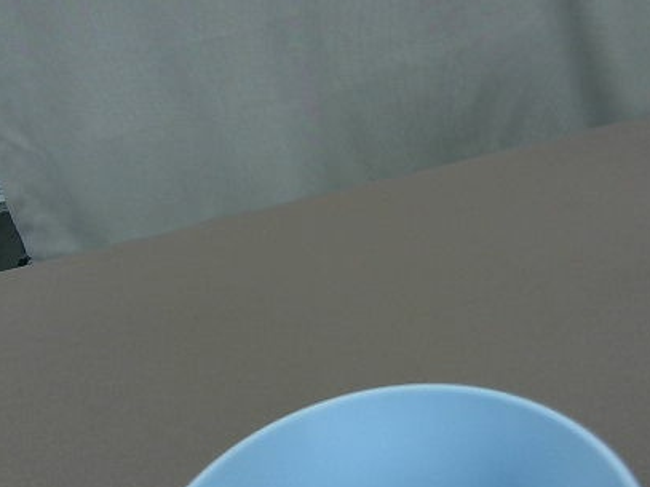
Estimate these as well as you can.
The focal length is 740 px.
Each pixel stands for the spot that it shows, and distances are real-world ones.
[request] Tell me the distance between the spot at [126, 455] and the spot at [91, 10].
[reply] 88.2 cm
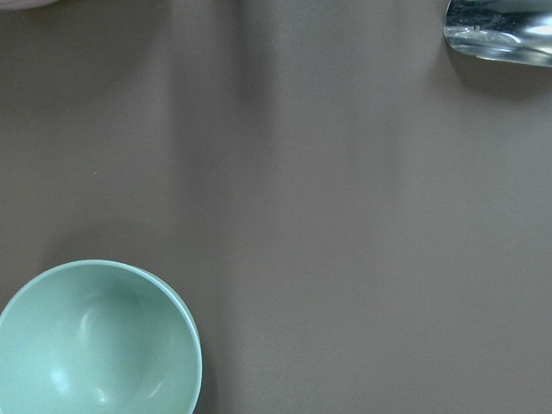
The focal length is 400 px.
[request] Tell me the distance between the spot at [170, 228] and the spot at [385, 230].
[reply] 16.5 cm
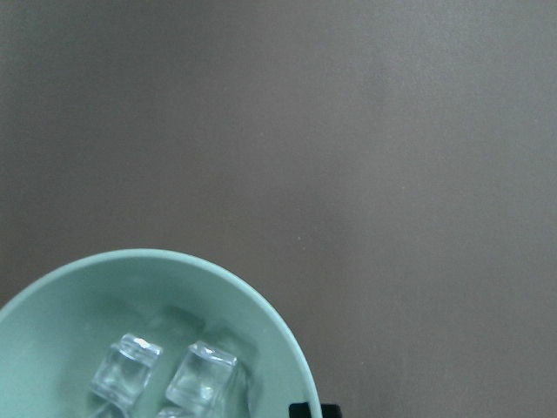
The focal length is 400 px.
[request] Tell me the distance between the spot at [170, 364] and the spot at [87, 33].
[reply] 17.1 cm
